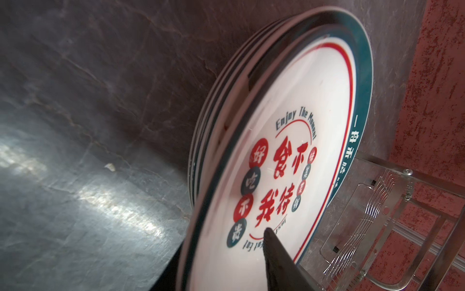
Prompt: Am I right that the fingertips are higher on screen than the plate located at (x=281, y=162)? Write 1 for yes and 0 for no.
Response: 0

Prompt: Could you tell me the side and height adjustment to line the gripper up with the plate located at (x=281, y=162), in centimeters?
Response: right 3.8, up 2.1

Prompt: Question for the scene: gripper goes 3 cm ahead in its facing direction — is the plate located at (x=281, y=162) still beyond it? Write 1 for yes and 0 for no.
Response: 1

